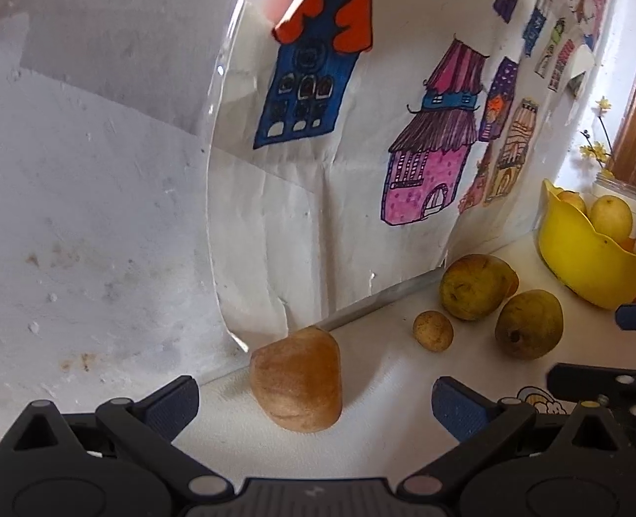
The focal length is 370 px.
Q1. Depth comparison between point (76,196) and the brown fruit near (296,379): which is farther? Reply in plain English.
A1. The brown fruit near (296,379) is the farther one.

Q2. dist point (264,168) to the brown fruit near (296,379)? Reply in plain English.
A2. My estimate is 0.083m.

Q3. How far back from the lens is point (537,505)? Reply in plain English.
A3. Estimated at 0.043m.

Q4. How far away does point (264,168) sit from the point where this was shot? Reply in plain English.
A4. Somewhere near 0.129m.

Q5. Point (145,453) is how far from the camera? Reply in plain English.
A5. 0.064m or so.

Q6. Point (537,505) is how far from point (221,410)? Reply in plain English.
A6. About 0.147m, straight-line.

